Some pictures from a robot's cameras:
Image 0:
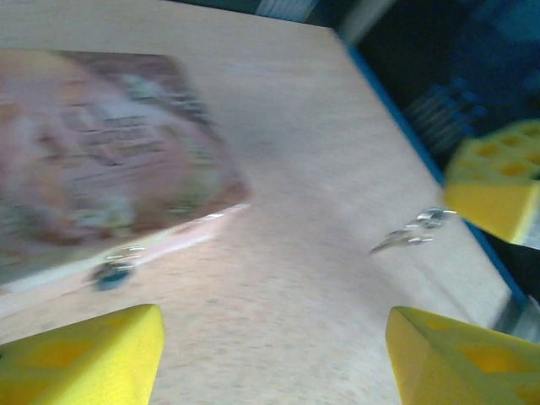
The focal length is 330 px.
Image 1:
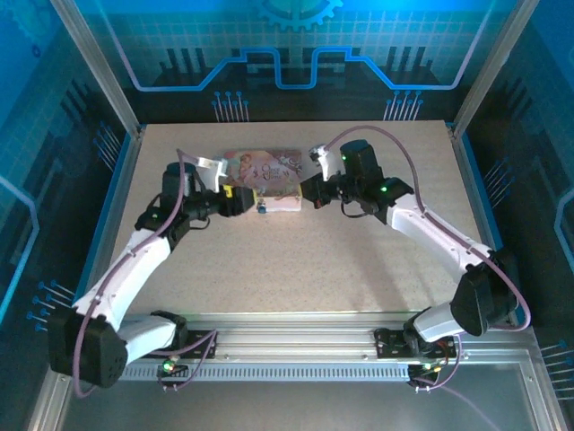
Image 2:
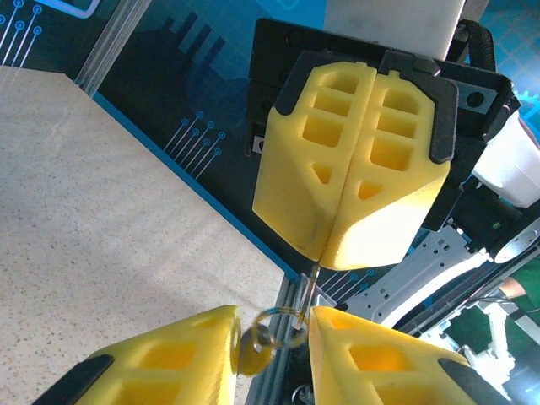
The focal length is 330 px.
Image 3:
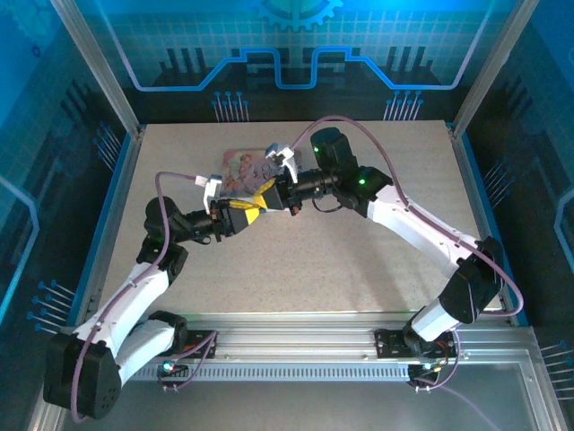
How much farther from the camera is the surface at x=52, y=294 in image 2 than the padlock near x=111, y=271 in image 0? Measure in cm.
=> 11.5
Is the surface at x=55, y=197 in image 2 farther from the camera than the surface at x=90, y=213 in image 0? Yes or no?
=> yes
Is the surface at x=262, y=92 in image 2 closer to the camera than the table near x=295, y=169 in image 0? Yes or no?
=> yes
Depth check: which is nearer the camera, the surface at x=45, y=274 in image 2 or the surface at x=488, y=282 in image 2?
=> surface at x=45, y=274 in image 2
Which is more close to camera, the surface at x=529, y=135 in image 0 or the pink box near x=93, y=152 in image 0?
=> surface at x=529, y=135 in image 0
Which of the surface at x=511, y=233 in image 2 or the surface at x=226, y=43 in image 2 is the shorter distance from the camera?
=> surface at x=511, y=233 in image 2
